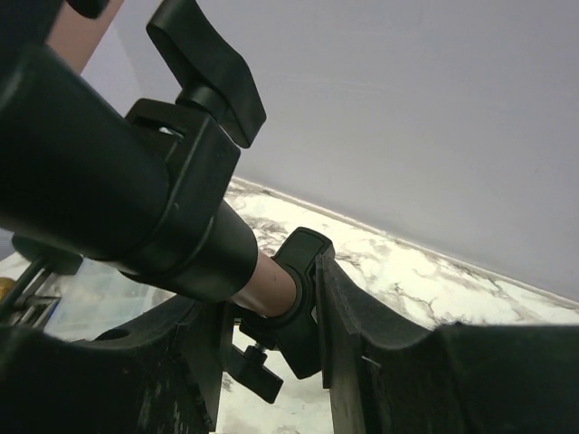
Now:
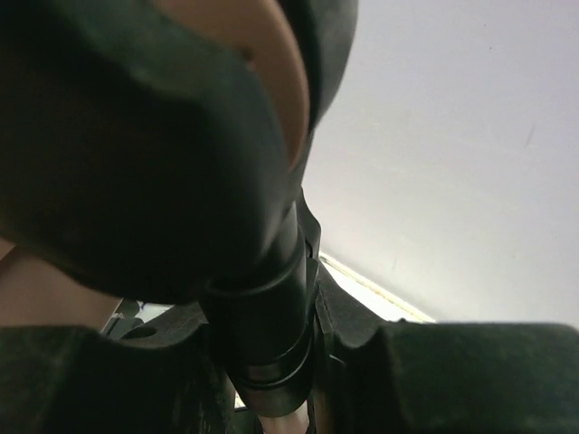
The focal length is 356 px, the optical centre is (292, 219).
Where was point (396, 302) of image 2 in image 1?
[335, 216]
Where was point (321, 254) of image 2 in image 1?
[263, 189]
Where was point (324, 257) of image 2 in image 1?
[267, 190]
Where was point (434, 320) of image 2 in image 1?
[371, 225]
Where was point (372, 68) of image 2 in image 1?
out of view
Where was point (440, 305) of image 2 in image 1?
[373, 209]
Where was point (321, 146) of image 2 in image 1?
hidden
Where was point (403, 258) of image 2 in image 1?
[333, 170]
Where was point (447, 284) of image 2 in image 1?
[375, 185]
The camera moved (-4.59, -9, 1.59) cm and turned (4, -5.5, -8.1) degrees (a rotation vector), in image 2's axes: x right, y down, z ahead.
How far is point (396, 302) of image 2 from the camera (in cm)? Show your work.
Match in image 1: (335, 216)
Lens distortion: small
With the camera's turn undone = (335, 216) rotated by (-4, 5.5, 8.1) degrees = (368, 250)
Disparity in y = 250 - 302 = -52 px
Pixels from centre = 250 - 219 = 31 px
Depth = (focal length · move down - pixels from centre · move ahead) / disparity = (356 · (-9) - 31 · 1.59) / (-52) = (-3204 - 49.29) / (-52) = -3253.29 / (-52) = 62.6 cm
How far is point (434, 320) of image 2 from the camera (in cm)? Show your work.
Match in image 1: (371, 225)
Lens distortion: small
With the camera's turn undone = (371, 225) rotated by (-4, 5.5, 8.1) degrees = (405, 264)
Disparity in y = 264 - 320 = -56 px
Pixels from centre = 264 - 219 = 45 px
Depth = (focal length · move down - pixels from centre · move ahead) / disparity = (356 · (-9) - 45 · 1.59) / (-56) = (-3204 - 71.55) / (-56) = -3275.55 / (-56) = 58.5 cm
